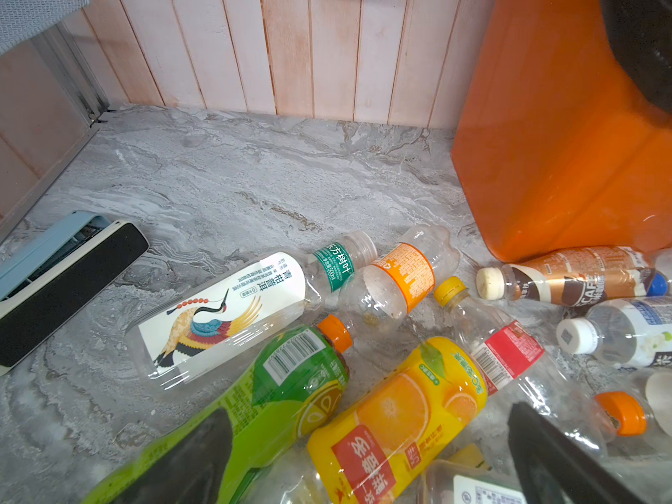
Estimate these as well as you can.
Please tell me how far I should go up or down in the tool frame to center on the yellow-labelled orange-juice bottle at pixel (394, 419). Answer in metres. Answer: It's 0.081 m down in the gripper's frame.
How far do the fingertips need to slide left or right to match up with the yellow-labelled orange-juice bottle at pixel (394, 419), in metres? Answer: Maybe 0.017 m right.
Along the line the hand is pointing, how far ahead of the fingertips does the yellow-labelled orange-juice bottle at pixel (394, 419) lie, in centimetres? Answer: 6.0 cm more.
